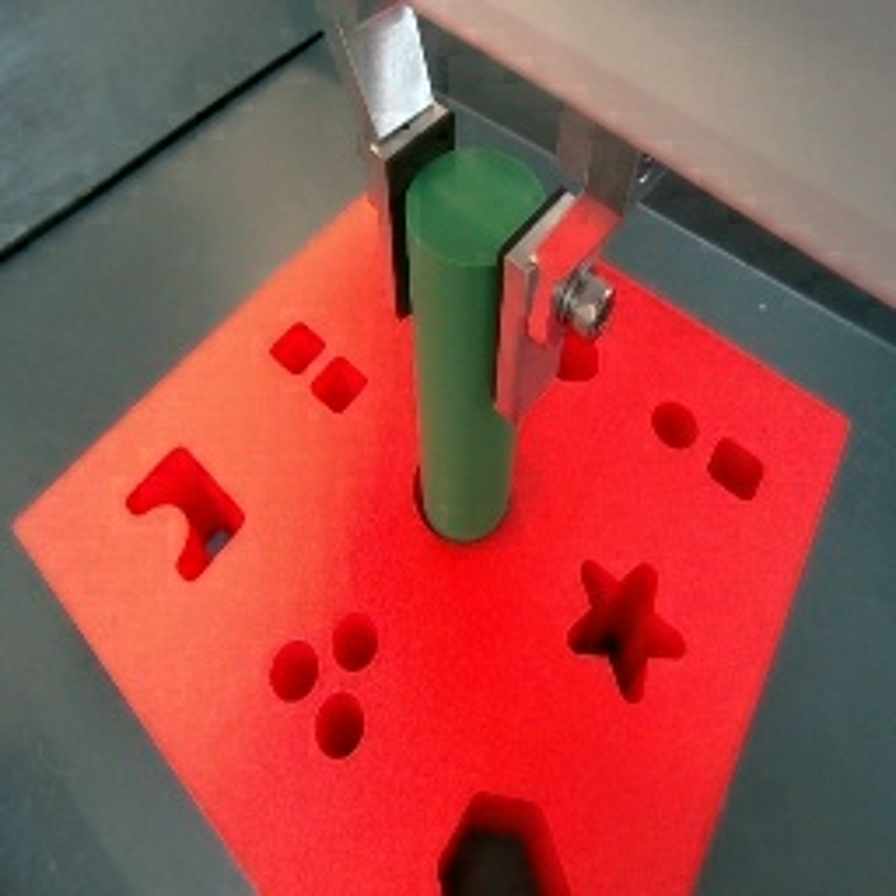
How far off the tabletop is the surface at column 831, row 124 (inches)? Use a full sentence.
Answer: Relative to the tabletop, the height of the surface at column 831, row 124 is 7.3 inches.
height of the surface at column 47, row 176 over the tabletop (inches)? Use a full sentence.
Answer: The surface at column 47, row 176 is 0.6 inches above the tabletop.
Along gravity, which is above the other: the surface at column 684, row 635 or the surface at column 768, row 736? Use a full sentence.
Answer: Of the surface at column 684, row 635 and the surface at column 768, row 736, the surface at column 684, row 635 is higher.
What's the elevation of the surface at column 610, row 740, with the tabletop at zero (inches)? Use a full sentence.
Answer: Measured up from the tabletop, the surface at column 610, row 740 is at 1.9 inches.
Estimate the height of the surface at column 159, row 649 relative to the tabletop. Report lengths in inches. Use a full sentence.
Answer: The surface at column 159, row 649 is 1.9 inches above the tabletop.
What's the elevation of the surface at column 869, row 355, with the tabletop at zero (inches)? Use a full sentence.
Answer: The surface at column 869, row 355 is 0.0 inches above the tabletop.
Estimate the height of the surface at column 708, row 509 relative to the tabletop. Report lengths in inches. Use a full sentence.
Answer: Measured up from the tabletop, the surface at column 708, row 509 is at 1.9 inches.
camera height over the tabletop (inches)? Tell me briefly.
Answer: The lens's height over the tabletop is 8.6 inches.
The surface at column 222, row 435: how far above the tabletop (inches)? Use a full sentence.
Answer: The surface at column 222, row 435 is 1.9 inches above the tabletop.
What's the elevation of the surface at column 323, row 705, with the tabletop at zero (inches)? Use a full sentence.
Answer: Relative to the tabletop, the height of the surface at column 323, row 705 is 1.9 inches.
